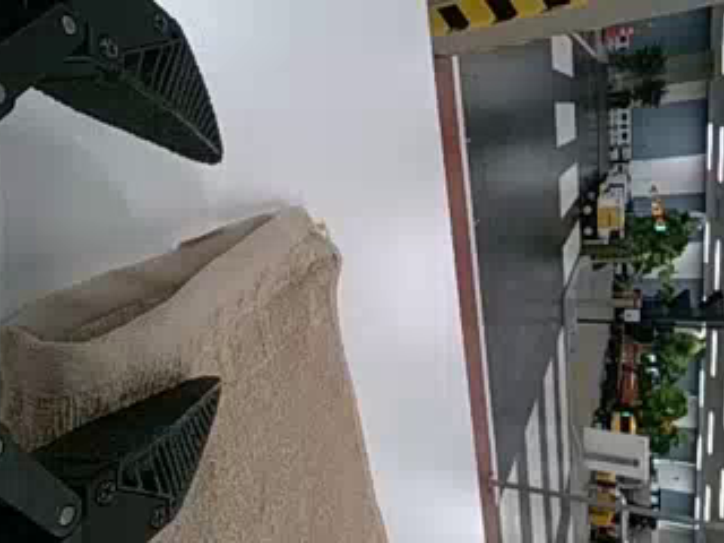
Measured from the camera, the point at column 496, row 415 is 3.6 m away.
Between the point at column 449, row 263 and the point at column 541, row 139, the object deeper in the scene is the point at column 541, row 139.
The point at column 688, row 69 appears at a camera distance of 12.0 m.
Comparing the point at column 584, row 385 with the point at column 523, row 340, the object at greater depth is the point at column 584, row 385.
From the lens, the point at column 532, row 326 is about 4.8 m away.
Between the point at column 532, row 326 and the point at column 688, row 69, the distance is 11.5 m.
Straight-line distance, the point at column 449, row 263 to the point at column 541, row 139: 5.3 m.
